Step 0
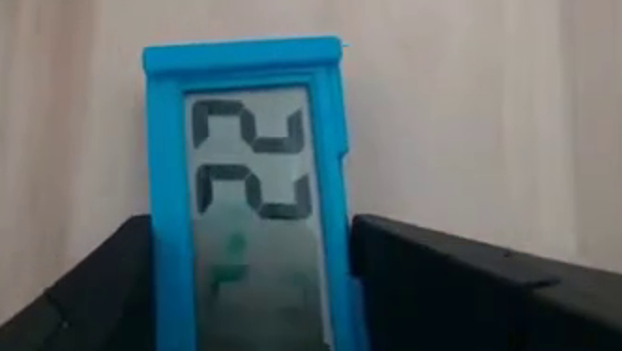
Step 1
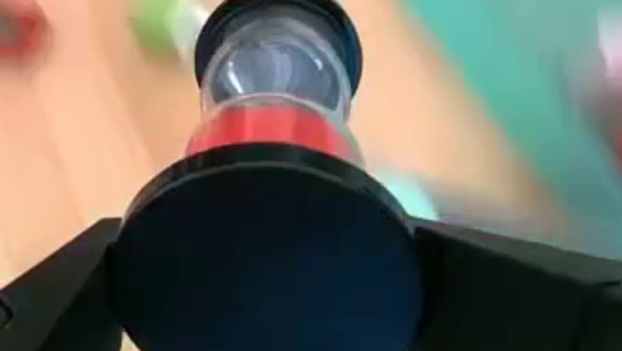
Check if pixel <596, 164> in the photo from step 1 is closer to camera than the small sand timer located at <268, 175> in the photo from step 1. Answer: no
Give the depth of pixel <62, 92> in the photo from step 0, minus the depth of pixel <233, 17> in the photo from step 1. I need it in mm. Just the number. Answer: -30
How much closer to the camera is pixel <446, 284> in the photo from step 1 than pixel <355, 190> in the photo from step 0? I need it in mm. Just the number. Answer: 29
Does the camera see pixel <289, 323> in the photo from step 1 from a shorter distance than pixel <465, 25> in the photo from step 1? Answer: yes
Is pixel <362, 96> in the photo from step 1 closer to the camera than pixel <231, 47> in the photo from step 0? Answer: no
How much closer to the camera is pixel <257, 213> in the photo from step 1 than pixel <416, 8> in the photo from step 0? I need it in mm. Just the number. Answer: 40
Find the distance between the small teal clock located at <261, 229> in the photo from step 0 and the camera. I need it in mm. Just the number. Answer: 102
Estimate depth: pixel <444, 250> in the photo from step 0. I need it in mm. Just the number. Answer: 83
